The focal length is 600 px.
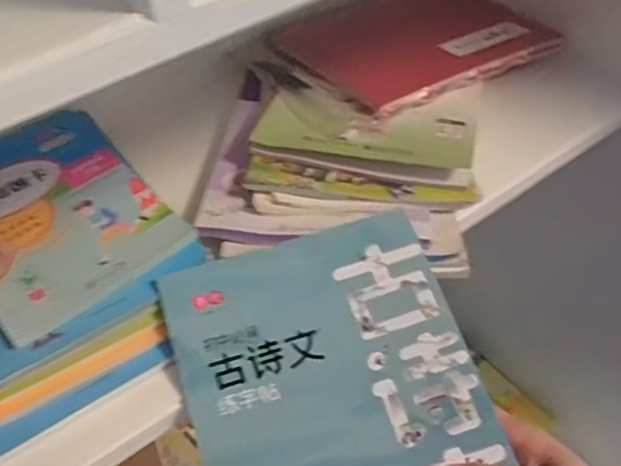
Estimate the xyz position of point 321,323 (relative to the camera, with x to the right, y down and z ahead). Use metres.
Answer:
(0.007, 0.062, 0.409)

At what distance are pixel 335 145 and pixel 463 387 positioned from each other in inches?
8.85

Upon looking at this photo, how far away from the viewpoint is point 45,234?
0.45 meters

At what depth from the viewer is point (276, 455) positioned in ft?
1.24

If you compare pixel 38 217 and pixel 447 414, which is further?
pixel 38 217

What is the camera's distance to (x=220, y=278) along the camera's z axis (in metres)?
0.42

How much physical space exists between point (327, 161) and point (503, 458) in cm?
26.0

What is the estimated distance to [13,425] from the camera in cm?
37.3

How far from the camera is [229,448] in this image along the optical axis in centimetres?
37.9

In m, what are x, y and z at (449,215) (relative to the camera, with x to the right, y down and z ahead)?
(0.107, -0.013, 0.470)

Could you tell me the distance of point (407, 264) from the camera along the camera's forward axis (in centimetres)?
41.9

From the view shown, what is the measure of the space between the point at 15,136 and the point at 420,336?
1.283ft

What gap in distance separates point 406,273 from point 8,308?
0.27 metres

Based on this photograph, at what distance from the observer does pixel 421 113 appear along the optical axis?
527 mm

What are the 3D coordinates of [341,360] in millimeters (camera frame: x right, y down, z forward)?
(21, 85, 401)

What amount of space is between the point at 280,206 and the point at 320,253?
7.2cm

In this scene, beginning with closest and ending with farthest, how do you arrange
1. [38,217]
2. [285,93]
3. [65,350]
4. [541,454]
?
[541,454] → [65,350] → [38,217] → [285,93]

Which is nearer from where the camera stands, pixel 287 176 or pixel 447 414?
pixel 447 414

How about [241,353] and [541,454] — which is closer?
[541,454]

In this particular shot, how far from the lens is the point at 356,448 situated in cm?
37.5

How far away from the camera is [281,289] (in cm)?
41.8

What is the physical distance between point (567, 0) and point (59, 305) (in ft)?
1.93

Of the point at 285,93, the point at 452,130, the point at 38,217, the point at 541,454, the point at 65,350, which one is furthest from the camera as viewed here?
the point at 285,93
